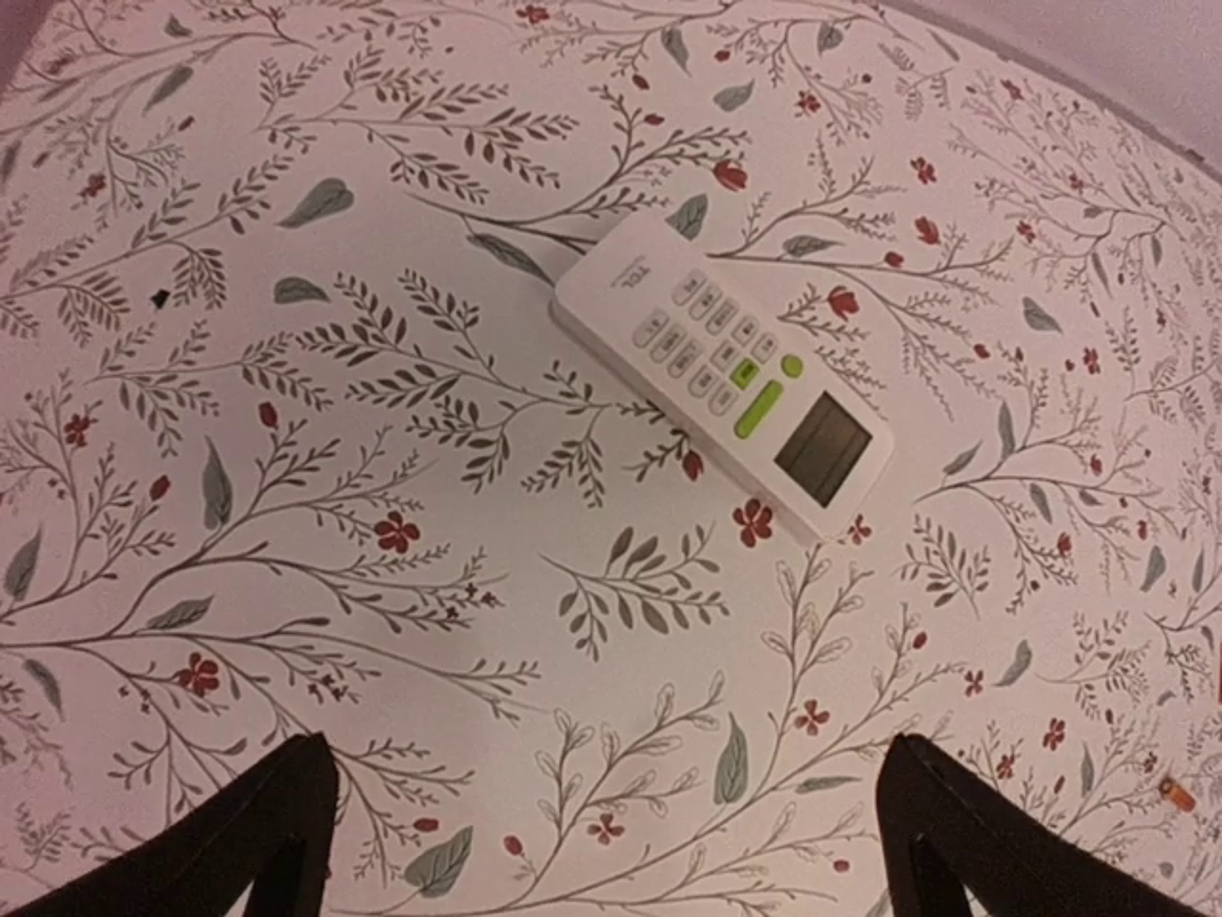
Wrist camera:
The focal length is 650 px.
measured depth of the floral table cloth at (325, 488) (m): 0.211
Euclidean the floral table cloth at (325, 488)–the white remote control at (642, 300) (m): 0.129
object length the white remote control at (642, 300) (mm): 135
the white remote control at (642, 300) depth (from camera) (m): 0.228
